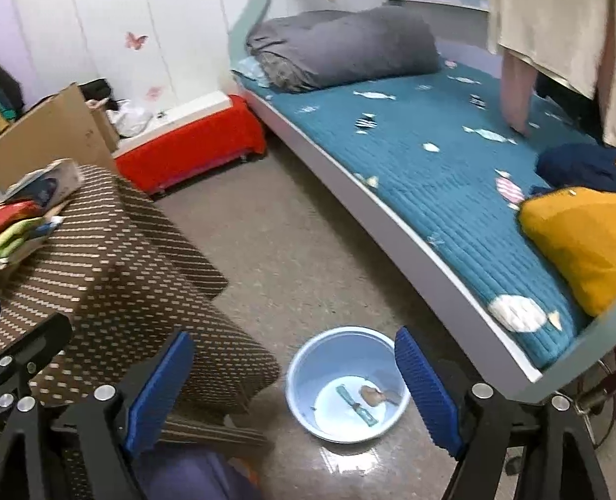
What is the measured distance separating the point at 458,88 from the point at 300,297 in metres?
1.132

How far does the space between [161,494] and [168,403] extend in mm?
306

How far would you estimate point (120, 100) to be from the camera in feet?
4.389

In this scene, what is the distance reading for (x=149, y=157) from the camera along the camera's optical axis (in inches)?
52.34

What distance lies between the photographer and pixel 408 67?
1203 mm

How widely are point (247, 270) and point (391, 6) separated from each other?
1.501 m

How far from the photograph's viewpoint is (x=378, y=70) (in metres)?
1.177

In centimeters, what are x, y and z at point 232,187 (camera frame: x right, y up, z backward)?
(-38.3, 32.0, -149.4)

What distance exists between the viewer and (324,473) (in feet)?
2.036

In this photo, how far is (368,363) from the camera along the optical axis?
0.710m

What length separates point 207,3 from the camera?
46.97 inches

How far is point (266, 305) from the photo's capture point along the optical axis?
0.998 meters

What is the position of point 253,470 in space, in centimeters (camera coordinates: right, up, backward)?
(-13.6, -58.2, -63.9)

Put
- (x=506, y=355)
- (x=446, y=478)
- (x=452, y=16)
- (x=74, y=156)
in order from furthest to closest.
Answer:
1. (x=452, y=16)
2. (x=74, y=156)
3. (x=446, y=478)
4. (x=506, y=355)

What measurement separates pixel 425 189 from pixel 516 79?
0.490 metres

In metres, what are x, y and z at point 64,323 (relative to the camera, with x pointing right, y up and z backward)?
(-0.122, -0.038, -0.114)

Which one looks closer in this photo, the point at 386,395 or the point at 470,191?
the point at 470,191

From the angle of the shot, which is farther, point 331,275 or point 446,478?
point 331,275

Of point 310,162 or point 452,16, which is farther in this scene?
point 452,16

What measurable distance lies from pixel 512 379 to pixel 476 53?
1.676 m

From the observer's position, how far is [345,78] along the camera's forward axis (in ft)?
3.830

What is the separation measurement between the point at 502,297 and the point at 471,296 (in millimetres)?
61

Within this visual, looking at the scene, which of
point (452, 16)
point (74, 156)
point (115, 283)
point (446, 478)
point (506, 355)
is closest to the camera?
point (115, 283)
